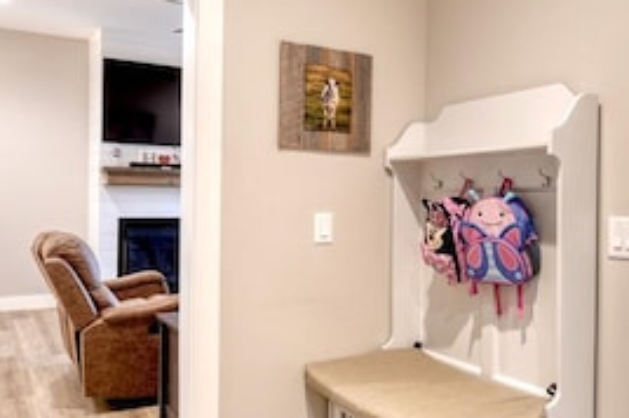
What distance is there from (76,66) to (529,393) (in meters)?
6.40

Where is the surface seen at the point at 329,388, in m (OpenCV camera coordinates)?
(0.08, 0.63, 2.21)

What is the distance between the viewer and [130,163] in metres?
6.60

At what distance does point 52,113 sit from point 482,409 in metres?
6.28

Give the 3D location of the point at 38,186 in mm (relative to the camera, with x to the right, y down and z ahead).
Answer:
(-2688, -226, 7031)

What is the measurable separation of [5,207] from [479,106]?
19.4ft

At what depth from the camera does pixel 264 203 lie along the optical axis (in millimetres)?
2356

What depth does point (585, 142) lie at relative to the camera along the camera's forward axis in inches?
70.0

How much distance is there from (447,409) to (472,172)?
0.89 metres

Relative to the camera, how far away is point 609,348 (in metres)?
1.76

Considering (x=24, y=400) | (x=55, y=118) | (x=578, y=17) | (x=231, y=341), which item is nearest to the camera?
(x=578, y=17)

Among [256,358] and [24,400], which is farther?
[24,400]

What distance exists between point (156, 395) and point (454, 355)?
2.16 metres

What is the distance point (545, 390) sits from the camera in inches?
76.2

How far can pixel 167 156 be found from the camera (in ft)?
22.1

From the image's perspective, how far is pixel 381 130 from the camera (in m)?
2.55

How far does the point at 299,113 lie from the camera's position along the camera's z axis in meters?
2.39

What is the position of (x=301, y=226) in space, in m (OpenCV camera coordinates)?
(-0.02, 0.07, 2.42)

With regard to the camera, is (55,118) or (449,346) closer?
(449,346)

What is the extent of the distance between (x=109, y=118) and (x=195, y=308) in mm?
4692

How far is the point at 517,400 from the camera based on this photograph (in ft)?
6.20

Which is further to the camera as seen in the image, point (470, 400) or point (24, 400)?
point (24, 400)

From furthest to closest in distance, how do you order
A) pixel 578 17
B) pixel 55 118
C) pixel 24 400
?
pixel 55 118 > pixel 24 400 > pixel 578 17
